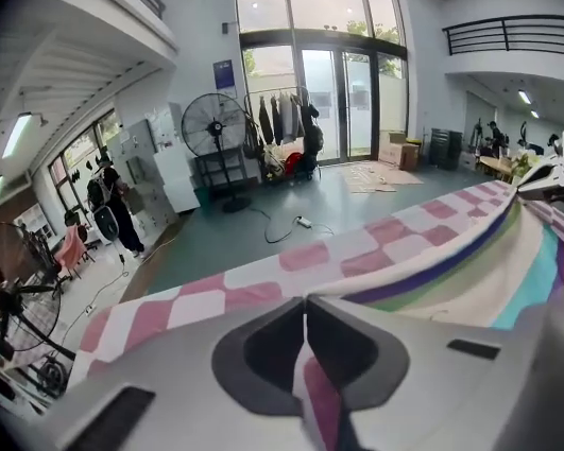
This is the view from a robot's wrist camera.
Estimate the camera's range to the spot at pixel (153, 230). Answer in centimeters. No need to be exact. 245 cm
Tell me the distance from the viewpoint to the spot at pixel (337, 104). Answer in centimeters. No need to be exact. 248 cm
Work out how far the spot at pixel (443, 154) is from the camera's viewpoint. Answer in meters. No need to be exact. 2.15 m
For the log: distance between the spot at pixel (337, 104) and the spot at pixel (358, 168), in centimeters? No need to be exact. 133 cm
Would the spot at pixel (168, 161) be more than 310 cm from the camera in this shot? no
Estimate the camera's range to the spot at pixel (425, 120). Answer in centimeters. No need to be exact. 236 cm
